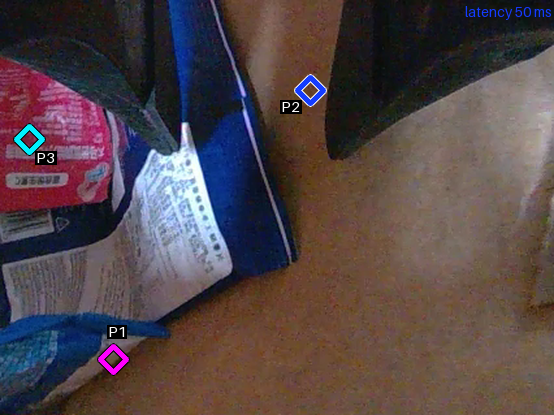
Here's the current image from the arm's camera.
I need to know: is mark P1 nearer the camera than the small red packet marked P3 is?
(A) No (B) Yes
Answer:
B
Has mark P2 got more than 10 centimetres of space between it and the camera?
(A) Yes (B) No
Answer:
A
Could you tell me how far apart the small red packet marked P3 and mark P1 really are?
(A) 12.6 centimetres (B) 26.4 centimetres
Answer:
A
